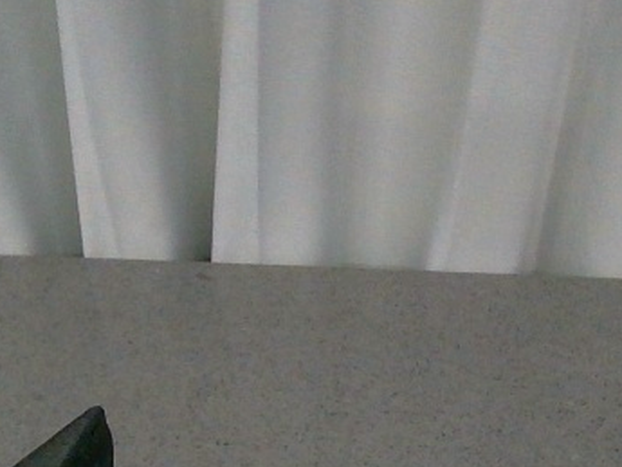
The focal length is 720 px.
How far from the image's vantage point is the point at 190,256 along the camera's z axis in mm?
707

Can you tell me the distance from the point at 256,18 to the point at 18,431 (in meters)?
0.338

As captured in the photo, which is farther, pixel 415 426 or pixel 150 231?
pixel 150 231

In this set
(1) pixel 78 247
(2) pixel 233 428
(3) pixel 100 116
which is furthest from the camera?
(1) pixel 78 247

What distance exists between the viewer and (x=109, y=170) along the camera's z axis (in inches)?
24.94

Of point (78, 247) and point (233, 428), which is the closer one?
point (233, 428)

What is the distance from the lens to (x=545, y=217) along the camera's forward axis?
2.162 ft

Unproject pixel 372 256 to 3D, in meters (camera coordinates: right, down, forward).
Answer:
(0.059, 0.023, 0.690)

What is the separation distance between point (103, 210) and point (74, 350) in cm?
14.8

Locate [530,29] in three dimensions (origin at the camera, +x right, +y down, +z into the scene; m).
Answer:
(0.170, -0.156, 0.558)

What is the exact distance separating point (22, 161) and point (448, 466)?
46.2cm

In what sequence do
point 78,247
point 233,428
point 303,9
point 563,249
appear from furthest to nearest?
point 78,247
point 563,249
point 303,9
point 233,428

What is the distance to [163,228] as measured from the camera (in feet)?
2.216

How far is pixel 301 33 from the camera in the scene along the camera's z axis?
567 millimetres

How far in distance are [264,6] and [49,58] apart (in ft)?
0.650

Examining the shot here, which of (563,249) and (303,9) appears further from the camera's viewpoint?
(563,249)

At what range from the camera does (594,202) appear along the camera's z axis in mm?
638

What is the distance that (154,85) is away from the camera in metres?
0.605

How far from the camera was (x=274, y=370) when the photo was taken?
0.540 metres

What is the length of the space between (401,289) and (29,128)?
14.20 inches

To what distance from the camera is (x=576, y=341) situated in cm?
57.2

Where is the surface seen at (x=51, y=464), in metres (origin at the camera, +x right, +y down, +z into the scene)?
(-0.031, 0.027, 0.084)

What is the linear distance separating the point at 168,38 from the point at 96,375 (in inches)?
10.83
